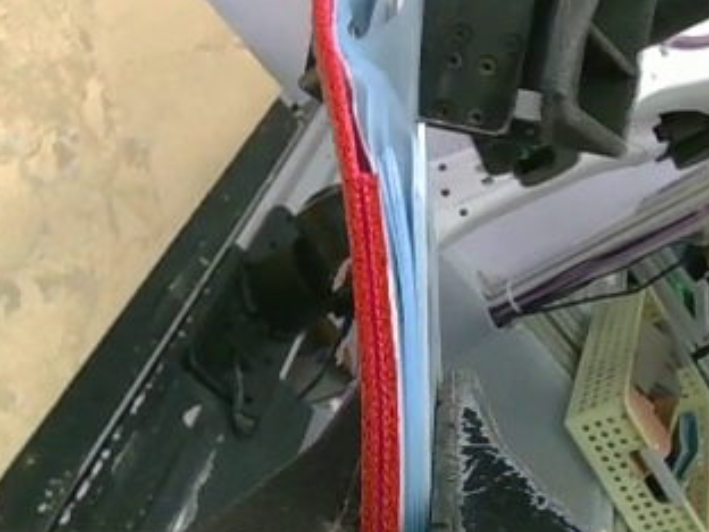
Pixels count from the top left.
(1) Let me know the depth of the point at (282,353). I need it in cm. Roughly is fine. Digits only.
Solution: 69
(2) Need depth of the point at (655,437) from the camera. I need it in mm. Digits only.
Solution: 967
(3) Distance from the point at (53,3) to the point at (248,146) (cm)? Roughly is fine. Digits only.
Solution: 19
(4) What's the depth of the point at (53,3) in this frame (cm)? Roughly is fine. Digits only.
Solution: 68
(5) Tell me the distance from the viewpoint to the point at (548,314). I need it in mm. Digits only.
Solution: 1090
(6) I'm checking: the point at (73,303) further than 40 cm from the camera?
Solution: yes
